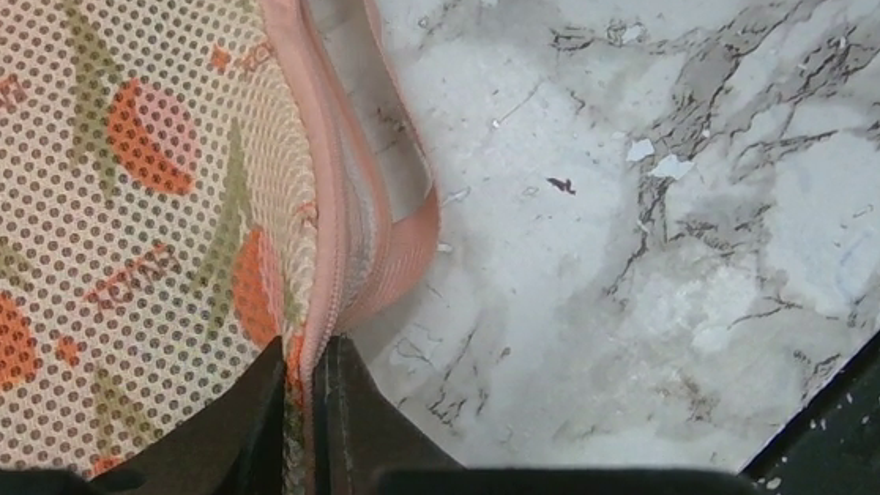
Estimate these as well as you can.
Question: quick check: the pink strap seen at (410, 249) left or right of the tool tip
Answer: For the pink strap seen at (410, 249), it's right.

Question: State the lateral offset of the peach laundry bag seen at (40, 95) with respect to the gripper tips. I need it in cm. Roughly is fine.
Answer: About 6 centimetres left, I think.

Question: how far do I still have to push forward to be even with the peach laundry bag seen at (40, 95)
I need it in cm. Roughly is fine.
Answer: Roughly 5 centimetres.

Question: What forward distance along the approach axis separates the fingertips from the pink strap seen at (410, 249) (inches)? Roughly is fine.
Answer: 2 inches ahead.

